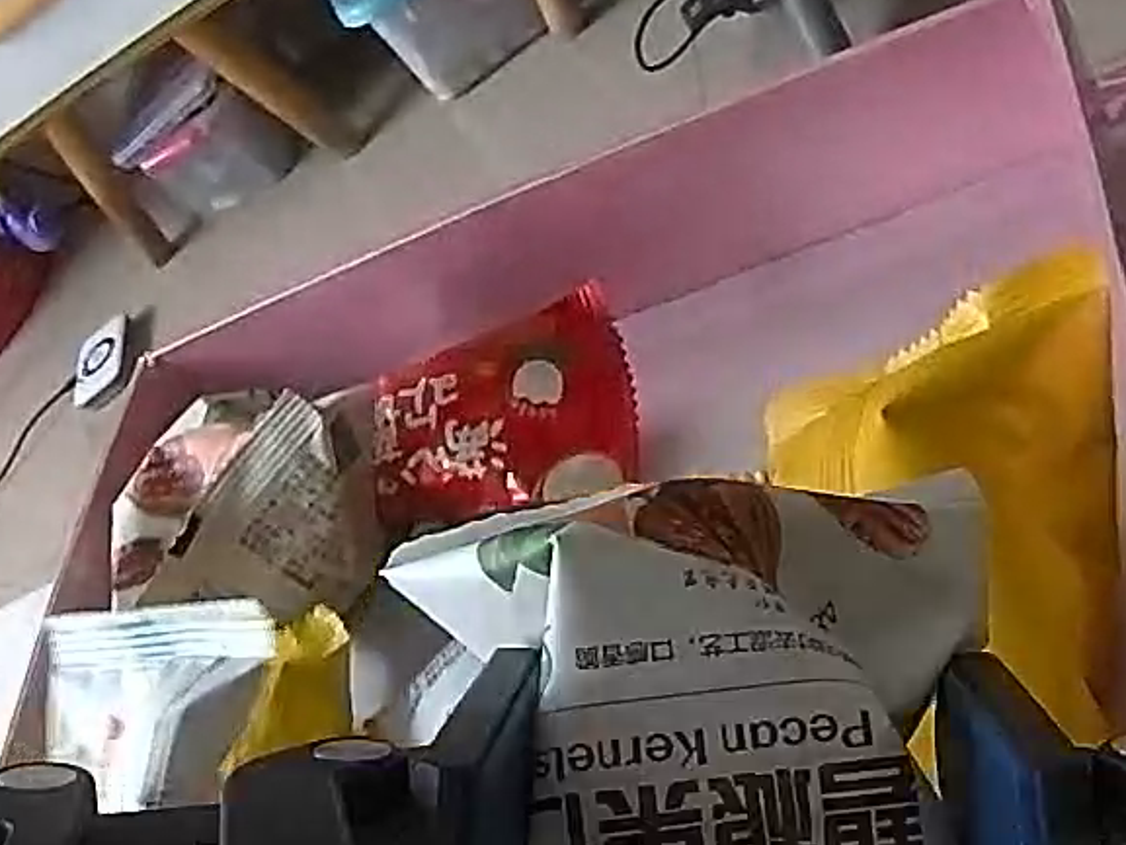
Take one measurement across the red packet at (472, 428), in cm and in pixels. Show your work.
Real size ≈ 5.7 cm
Edge pixels: (375, 461), (628, 377)
Size in pixels = √((628 − 375)² + (461 − 377)²) = 267 px
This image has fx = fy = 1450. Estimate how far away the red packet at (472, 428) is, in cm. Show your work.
Distance from the camera = focal length × real size / size in pixels = 1450 × 5.7 / 267 = 31.0 cm
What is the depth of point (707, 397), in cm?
31.1
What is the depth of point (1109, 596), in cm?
19.6
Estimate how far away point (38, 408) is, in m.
1.201
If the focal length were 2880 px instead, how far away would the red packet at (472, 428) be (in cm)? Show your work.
Distance from the camera = focal length × real size / size in pixels = 2880 × 5.7 / 267 = 61.5 cm
